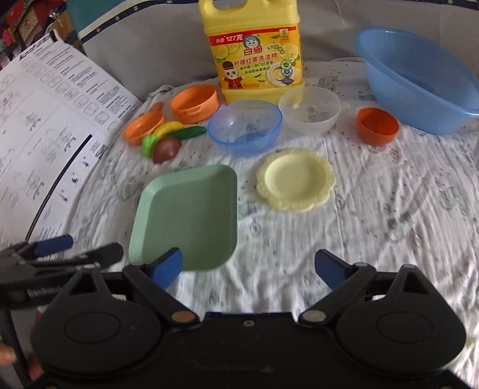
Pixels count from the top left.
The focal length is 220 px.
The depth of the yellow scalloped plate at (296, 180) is 27.2 centimeters.
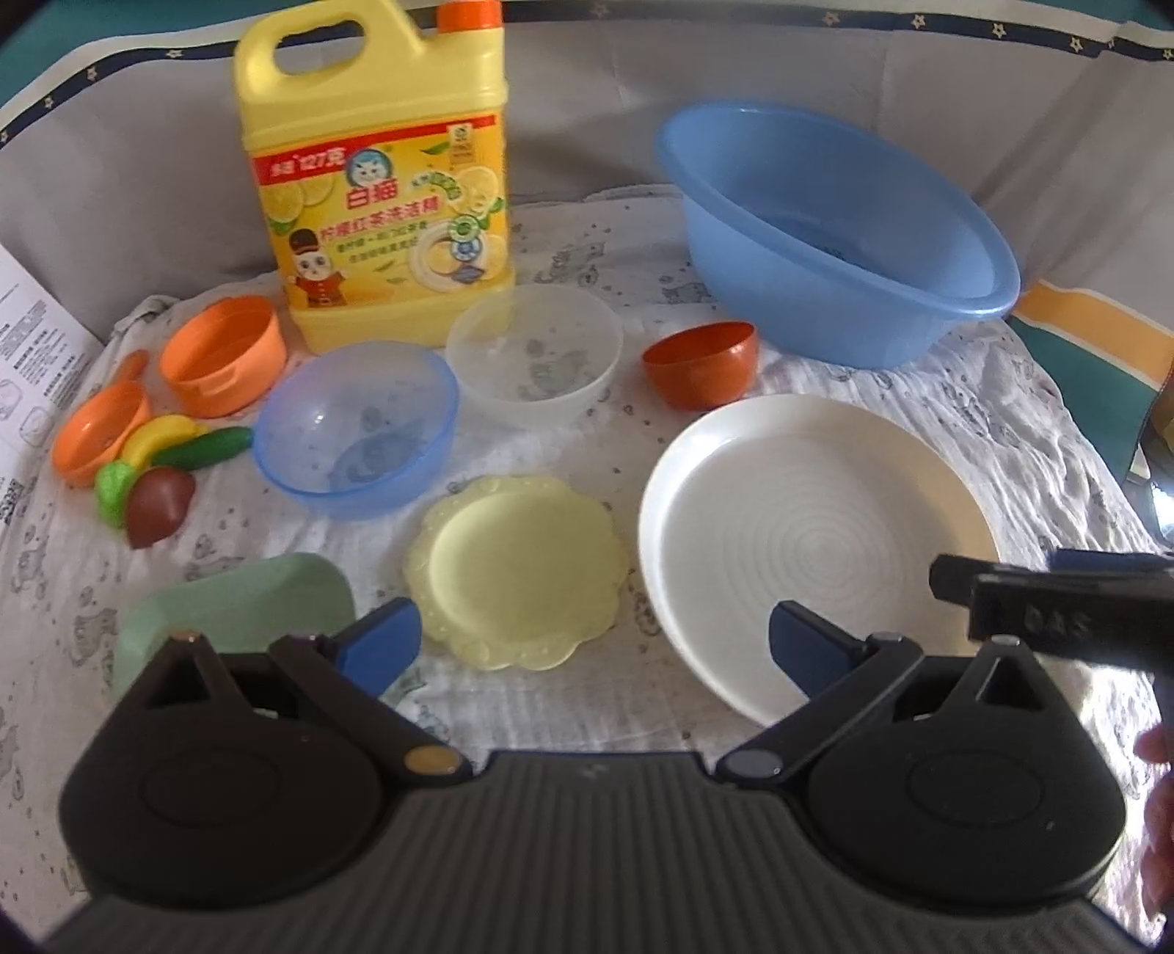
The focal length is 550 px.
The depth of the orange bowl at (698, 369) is 26.9 centimeters.
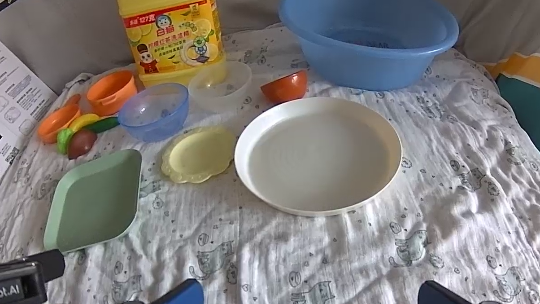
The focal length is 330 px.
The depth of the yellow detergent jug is 40.0 centimeters.
